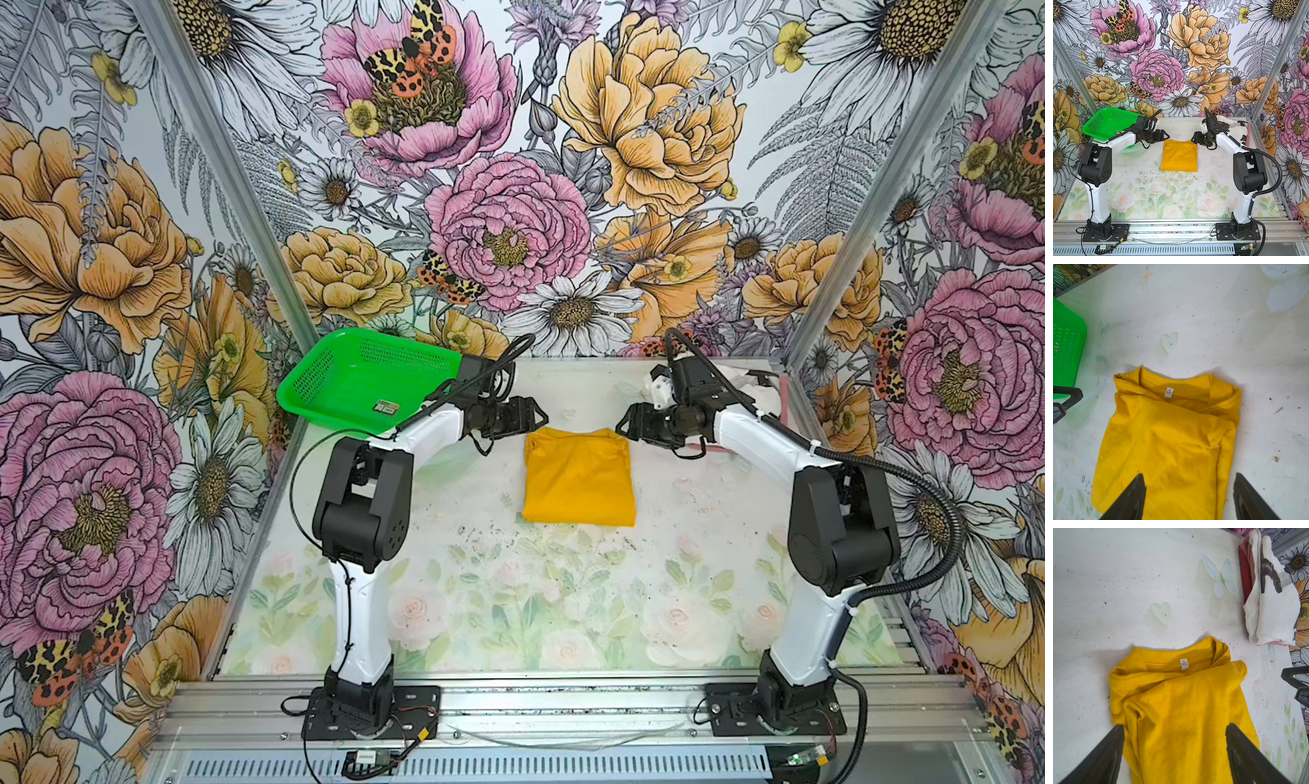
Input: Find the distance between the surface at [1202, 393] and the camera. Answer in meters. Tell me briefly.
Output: Maybe 0.198 m.
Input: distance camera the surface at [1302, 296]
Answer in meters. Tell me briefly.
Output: 0.151 m.
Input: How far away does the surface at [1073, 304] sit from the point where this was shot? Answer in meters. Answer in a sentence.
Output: I'd estimate 0.421 m.
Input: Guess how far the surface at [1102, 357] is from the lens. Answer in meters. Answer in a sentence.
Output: That's 0.336 m.
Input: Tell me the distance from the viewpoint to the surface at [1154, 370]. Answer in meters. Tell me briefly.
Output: Estimated at 0.254 m.
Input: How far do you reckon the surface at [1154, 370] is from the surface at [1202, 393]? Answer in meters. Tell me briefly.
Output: Around 0.101 m, point to point.
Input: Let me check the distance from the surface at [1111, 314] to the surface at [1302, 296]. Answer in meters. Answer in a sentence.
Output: I'd say 0.338 m.
